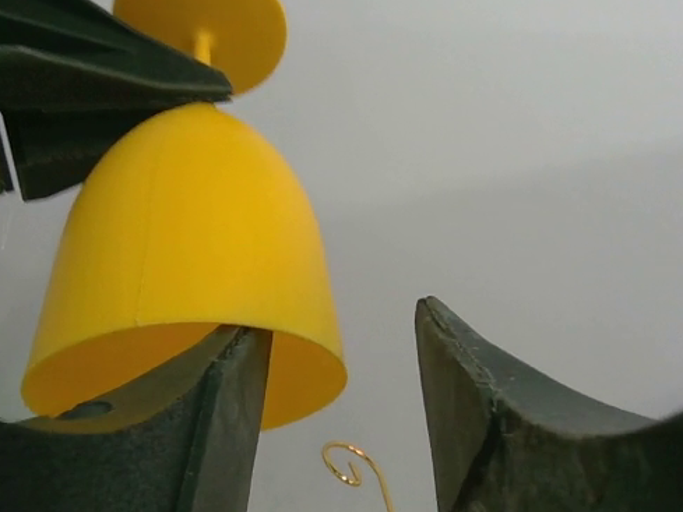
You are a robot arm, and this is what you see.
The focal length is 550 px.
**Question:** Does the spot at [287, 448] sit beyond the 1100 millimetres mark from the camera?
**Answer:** No

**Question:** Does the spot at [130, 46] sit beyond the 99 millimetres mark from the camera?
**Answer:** Yes

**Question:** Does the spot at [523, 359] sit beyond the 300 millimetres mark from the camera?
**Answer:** Yes

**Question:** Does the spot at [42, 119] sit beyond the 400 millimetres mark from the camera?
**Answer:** No

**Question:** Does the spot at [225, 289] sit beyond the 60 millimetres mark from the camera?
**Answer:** Yes

